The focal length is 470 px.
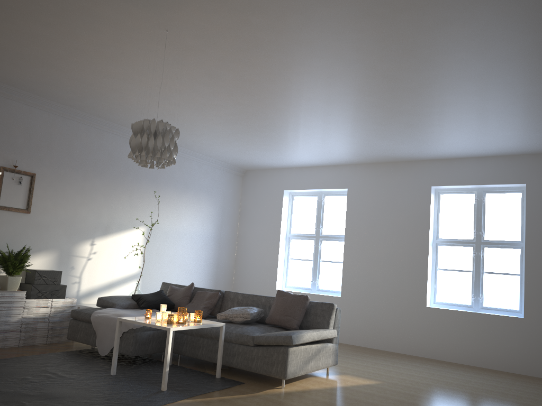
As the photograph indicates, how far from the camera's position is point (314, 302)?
5036mm

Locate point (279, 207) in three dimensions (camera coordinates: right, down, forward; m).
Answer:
(0.14, -0.05, 8.15)

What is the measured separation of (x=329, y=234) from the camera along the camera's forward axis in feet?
25.6

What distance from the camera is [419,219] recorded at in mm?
6773

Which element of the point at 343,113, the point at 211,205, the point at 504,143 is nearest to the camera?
the point at 343,113

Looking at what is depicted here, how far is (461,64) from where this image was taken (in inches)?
147

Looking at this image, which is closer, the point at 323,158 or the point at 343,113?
the point at 343,113

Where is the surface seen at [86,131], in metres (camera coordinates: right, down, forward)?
(-2.35, -1.00, 5.99)

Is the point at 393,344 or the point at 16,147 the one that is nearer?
the point at 16,147

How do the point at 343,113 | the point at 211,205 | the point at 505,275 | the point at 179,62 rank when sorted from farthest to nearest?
the point at 211,205
the point at 505,275
the point at 343,113
the point at 179,62

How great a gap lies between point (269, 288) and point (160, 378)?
398 centimetres

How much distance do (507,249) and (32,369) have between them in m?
5.78

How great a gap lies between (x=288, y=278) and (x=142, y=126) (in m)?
5.22

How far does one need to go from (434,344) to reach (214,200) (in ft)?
13.5

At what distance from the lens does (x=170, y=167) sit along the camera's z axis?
720cm

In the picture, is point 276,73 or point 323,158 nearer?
point 276,73

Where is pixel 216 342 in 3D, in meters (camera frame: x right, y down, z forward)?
(-0.54, 1.29, 4.59)

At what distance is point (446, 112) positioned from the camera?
483 cm

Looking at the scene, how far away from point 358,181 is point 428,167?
1.10m

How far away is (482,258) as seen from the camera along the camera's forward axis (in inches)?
254

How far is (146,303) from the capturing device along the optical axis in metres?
5.45

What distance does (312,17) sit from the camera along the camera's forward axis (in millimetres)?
3212

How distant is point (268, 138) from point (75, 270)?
3003 mm
